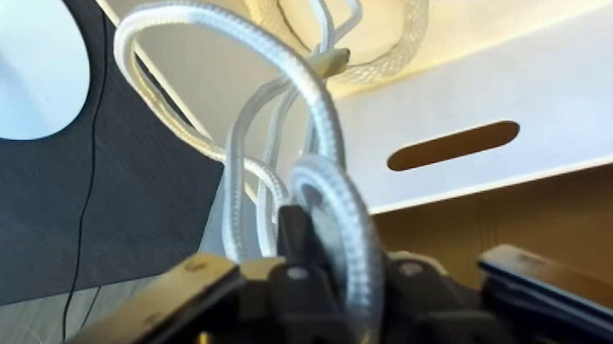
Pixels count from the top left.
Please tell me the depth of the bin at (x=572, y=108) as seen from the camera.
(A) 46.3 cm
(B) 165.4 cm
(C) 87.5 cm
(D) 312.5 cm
A
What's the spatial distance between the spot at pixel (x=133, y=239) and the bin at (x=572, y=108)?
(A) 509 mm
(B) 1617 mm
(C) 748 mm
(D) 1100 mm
B
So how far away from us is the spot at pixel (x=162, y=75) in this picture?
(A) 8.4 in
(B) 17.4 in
B
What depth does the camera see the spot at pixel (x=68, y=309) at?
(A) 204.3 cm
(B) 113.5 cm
A
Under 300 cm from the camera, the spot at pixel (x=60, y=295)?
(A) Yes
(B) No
A
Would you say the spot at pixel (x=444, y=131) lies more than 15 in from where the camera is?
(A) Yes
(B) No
A
